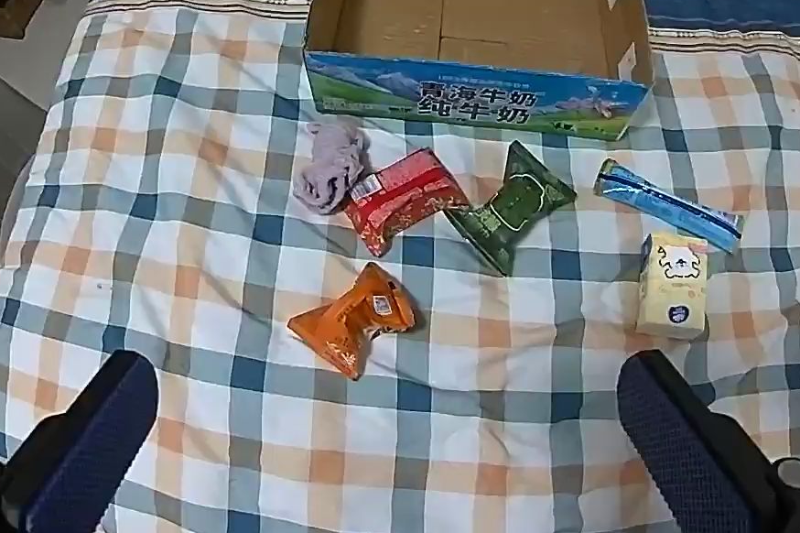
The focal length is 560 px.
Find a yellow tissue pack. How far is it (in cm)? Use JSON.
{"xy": [671, 284], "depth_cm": 42.0}
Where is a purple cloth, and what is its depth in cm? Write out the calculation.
Location: (329, 168)
Edge pixels: (318, 211), (345, 122)
Apparent size = √((345 − 318)² + (211 − 122)²) = 93 px
Real size ≈ 8.7 cm
Depth = focal length × real size / apparent size = 560 × 8.7 / 93 = 52.4 cm
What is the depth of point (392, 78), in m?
0.468
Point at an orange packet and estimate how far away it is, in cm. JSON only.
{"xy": [355, 320], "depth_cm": 42.7}
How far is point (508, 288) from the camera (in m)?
0.455
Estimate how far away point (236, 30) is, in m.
0.582
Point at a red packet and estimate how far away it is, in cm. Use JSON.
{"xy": [404, 200], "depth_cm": 47.6}
